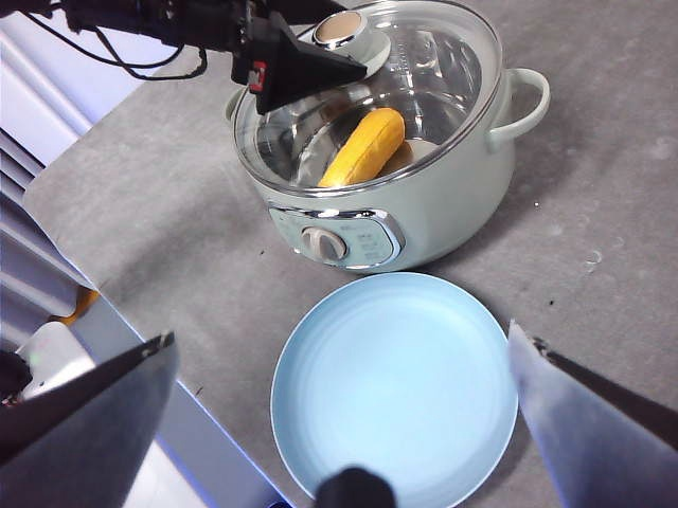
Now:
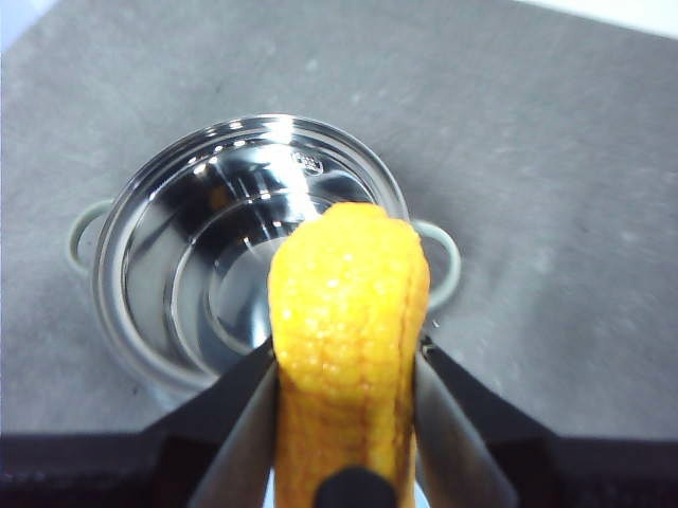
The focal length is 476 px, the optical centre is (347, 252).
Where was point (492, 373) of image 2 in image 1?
[591, 244]
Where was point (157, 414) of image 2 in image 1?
[276, 268]
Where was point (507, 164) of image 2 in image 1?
[629, 68]
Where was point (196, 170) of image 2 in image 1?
hidden
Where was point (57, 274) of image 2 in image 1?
[217, 173]
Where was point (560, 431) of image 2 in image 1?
[665, 296]
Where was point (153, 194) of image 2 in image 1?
hidden
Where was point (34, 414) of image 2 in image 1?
[186, 265]
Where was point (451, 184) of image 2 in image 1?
[566, 89]
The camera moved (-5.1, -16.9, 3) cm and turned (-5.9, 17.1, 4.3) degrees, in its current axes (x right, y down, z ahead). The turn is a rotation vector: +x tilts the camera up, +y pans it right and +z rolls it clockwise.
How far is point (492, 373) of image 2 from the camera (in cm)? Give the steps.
Match in image 1: (591, 244)
Lens distortion: small
Corrected for the turn = (591, 244) rotated by (5.9, -17.1, -4.3) degrees = (430, 186)
Disparity in y = 186 - 373 = -187 px
Pixels from centre = 186 - 252 = -66 px
Depth = (focal length · move down - pixels from centre · move ahead) / disparity = (476 · (-16.9) - (-66) · 3) / (-187) = (-8044.4 - (-198)) / (-187) = -7846.4 / (-187) = 42.0 cm
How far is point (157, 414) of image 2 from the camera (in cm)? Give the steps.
Match in image 1: (276, 268)
Lens distortion: small
Corrected for the turn = (276, 268) rotated by (5.9, -17.1, -4.3) degrees = (119, 229)
Disparity in y = 229 - 414 = -185 px
Pixels from centre = 229 - 252 = -23 px
Depth = (focal length · move down - pixels from centre · move ahead) / disparity = (476 · (-16.9) - (-23) · 3) / (-185) = (-8044.4 - (-69)) / (-185) = -7975.4 / (-185) = 43.1 cm
